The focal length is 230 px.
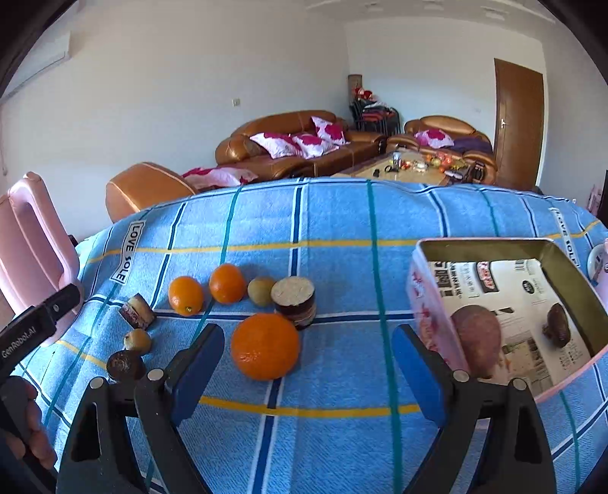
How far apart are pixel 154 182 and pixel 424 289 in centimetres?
109.1

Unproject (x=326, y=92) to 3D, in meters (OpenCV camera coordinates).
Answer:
(0.320, -2.658, 2.955)

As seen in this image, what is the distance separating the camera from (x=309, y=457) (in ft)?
0.321

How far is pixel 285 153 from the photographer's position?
1925mm

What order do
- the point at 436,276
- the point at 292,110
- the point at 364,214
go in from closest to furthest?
the point at 436,276 < the point at 364,214 < the point at 292,110

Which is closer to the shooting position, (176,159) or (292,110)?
(176,159)

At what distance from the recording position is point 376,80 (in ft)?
9.957

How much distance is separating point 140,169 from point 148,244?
0.979m

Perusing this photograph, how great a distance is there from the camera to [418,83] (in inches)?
104.14

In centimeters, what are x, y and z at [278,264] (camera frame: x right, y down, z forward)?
(-2.8, 0.3, 22.8)

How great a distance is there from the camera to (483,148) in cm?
213.8

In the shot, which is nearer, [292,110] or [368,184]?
[368,184]

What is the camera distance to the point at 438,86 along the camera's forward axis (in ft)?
8.152

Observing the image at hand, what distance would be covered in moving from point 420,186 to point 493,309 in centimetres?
16.9

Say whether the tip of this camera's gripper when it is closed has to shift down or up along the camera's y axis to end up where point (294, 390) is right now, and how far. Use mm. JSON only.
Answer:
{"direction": "down", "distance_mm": 48}

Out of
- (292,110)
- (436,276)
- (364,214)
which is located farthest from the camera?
(292,110)

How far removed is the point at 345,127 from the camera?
2991 millimetres

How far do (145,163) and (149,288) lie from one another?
3.659ft

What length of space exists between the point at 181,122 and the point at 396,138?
265.4 cm

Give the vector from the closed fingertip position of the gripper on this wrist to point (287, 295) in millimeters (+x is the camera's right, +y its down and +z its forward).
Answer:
(-15, -12, 42)

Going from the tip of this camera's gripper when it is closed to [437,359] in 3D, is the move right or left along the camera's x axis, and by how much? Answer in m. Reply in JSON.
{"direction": "right", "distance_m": 0.051}

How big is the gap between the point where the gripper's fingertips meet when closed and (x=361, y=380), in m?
0.055

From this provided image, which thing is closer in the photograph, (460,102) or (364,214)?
(364,214)

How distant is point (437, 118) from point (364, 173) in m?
2.518

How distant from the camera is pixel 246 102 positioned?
2.130 meters

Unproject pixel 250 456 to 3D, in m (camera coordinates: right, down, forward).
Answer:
(-0.033, 0.115, 0.100)

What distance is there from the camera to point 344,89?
126.63 inches
